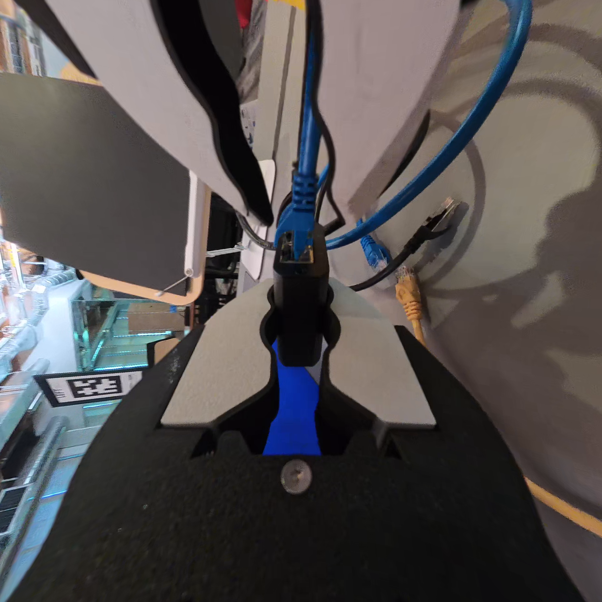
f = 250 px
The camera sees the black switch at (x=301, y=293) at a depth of 9.5 centimetres.
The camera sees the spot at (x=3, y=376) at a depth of 346.0 centimetres.
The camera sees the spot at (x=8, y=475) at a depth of 389.2 centimetres.
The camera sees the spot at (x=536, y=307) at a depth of 12.4 centimetres.
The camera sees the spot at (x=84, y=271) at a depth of 46.5 centimetres.
